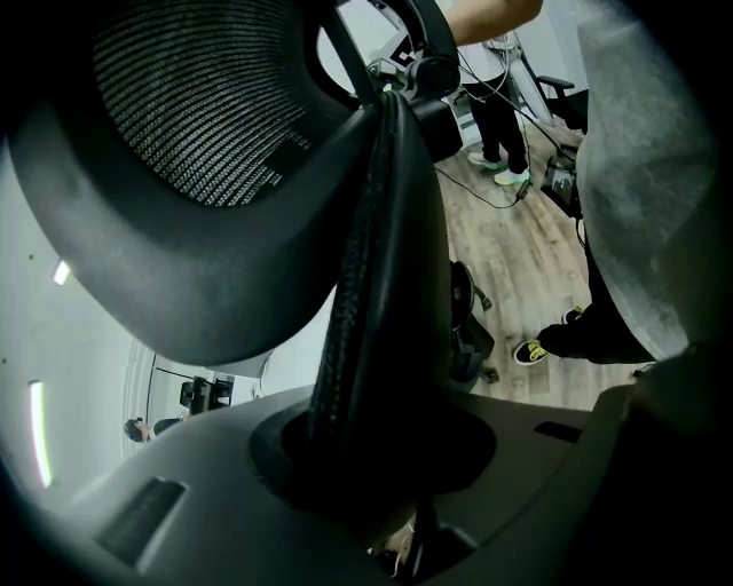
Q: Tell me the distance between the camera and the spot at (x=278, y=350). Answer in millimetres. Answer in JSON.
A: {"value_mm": 624}
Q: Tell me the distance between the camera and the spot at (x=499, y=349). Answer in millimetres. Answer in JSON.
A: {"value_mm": 755}
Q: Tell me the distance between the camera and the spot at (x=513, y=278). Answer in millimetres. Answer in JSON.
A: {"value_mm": 813}
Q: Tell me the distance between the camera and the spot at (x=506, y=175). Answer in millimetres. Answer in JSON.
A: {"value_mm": 961}
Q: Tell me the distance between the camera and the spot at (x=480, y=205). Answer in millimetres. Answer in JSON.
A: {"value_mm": 1080}
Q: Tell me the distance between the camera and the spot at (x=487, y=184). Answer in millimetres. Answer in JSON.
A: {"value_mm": 1078}
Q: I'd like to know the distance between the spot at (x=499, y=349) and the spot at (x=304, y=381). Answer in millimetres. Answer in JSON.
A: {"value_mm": 930}
